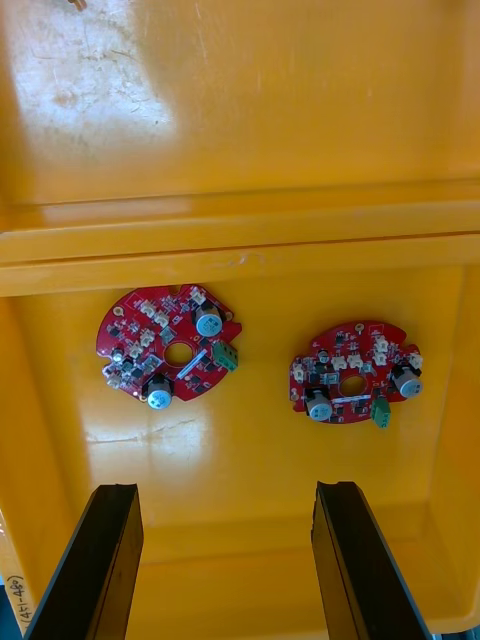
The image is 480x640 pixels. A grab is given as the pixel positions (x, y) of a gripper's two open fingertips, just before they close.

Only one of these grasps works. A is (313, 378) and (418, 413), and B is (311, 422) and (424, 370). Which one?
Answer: B

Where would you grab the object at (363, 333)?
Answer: [[279, 361], [404, 327]]

